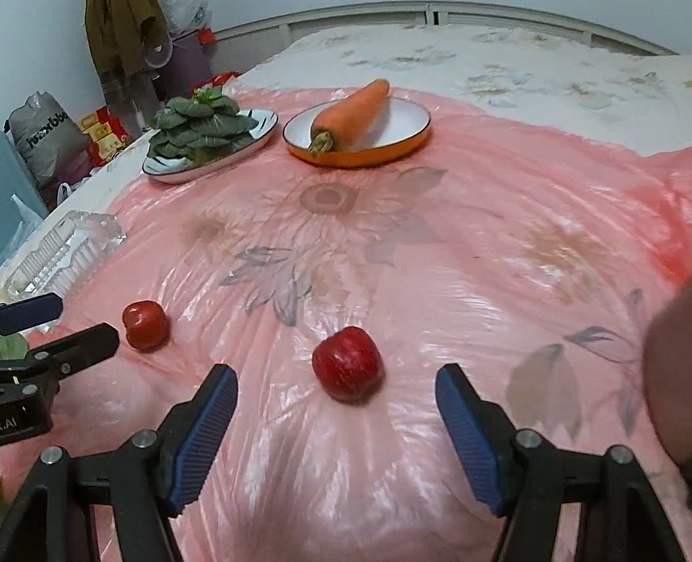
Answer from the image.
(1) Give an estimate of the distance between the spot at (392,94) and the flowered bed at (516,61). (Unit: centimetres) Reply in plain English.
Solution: It comes to 43.1 centimetres.
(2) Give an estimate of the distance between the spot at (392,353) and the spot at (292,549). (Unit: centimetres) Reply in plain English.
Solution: It comes to 11.4 centimetres.
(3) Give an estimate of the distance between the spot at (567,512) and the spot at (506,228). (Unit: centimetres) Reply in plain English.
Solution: It comes to 19.5 centimetres.
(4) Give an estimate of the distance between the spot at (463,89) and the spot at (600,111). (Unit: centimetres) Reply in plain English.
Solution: It comes to 23.8 centimetres.
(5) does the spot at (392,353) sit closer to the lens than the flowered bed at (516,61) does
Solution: yes
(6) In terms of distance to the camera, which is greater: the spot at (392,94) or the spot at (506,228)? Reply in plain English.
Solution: The farther one is the spot at (392,94).
